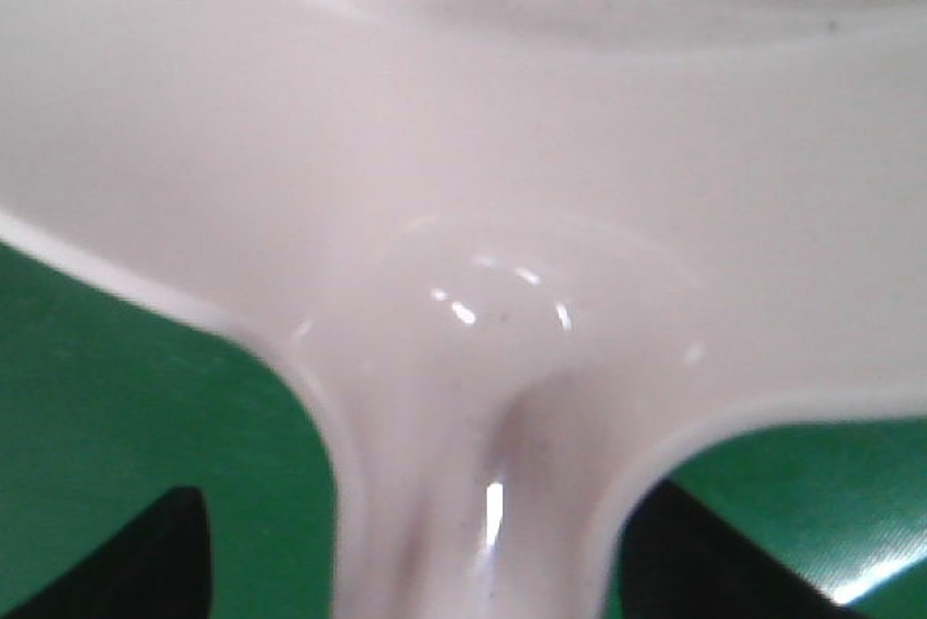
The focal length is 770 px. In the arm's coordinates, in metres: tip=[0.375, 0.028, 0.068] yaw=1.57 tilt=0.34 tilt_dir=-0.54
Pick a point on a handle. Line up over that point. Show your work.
Handle: at (465, 596)
Spot straight below the gripper: (418, 533)
Gap right in the picture ≈ 0.009 m
Gap up in the picture ≈ 0.002 m
Picture right, in the arm's axes = (cos(yaw), sin(yaw)) = (cos(1.57), sin(1.57)) = (0.001, 1.000)
Picture up, in the arm's axes = (-sin(yaw), cos(yaw)) = (-1.000, 0.001)
Move = gap right * picture right + gap up * picture up = 0.009 * (0.001, 1.000) + 0.002 * (-1.000, 0.001) = (-0.002, 0.009) m
Goal = tip + move = (0.375, 0.028) + (-0.002, 0.009) = (0.373, 0.037) m
Distance to move = sqrt((-0.002)^2 + 0.009^2) = 0.009 m
Lined up before the move (within 0.02 m)? 0.009 < 0.02, so yes
